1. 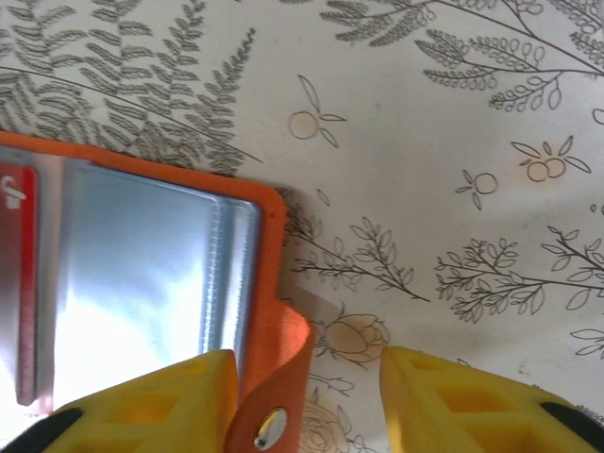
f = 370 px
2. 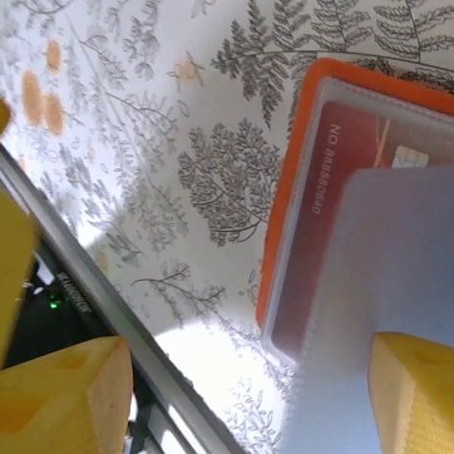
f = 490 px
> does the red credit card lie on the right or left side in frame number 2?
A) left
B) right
B
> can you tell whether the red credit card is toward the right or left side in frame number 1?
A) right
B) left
B
